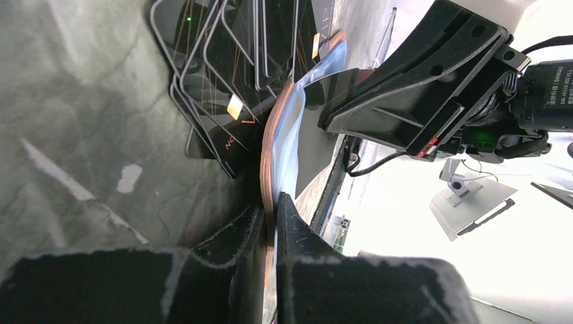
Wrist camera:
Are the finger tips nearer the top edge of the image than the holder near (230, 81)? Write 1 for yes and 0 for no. 0.
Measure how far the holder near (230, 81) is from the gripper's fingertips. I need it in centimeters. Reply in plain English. About 7.2 centimeters straight-line.
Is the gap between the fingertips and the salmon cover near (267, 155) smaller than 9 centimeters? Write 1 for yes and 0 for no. 1
